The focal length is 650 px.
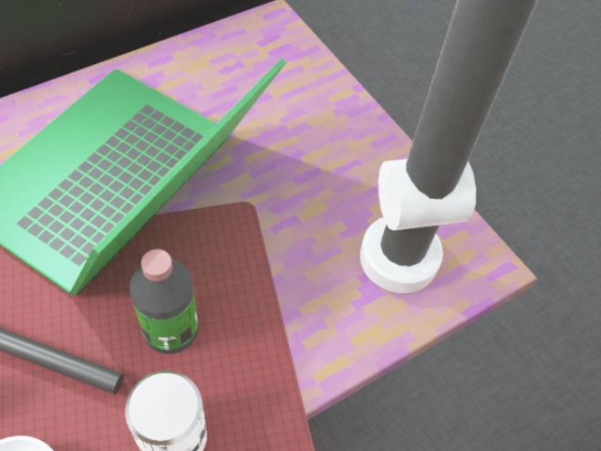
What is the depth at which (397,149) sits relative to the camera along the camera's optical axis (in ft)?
3.20

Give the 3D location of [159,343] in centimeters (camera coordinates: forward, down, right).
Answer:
(74.7, 13.6, -16.3)

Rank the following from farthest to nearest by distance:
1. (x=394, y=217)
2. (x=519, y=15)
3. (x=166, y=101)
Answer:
(x=166, y=101) → (x=394, y=217) → (x=519, y=15)

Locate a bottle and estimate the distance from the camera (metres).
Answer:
[164,302], 0.674 metres

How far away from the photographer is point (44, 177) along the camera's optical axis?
884 millimetres

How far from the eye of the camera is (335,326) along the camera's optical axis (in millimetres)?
809

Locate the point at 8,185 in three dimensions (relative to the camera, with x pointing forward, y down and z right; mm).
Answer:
(872, -54, -396)

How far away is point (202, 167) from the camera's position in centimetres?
92.9

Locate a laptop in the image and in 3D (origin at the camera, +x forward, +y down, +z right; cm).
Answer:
[97, 176], at (89.0, -6.7, -28.0)

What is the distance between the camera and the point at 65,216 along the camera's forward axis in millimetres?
850

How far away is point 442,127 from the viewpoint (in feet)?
2.03

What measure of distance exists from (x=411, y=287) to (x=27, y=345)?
46.4cm

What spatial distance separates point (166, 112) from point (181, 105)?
27mm

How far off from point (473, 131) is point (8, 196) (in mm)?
605

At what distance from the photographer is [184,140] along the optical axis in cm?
93.7

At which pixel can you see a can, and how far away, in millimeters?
[167, 416], 622 millimeters

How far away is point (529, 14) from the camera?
0.52m

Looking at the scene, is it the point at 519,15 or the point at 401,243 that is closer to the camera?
the point at 519,15

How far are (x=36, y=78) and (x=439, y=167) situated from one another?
694mm

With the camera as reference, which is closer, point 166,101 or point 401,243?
point 401,243
